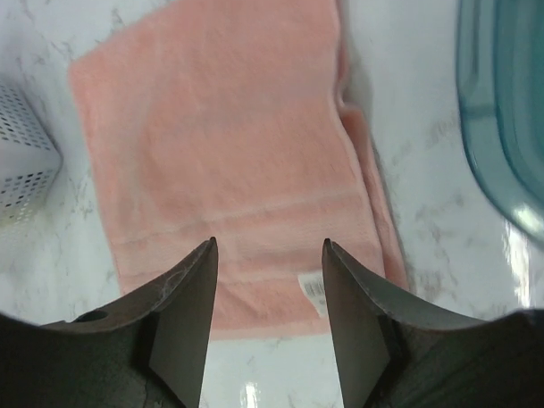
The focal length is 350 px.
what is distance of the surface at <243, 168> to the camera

Roughly 33.6cm.

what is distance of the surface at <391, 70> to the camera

Roughly 26.6cm.

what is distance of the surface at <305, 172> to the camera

Roughly 30.8cm.

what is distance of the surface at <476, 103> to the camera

Roughly 23.9cm.

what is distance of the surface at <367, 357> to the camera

Roughly 8.0cm.

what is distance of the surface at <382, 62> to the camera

Roughly 26.8cm.

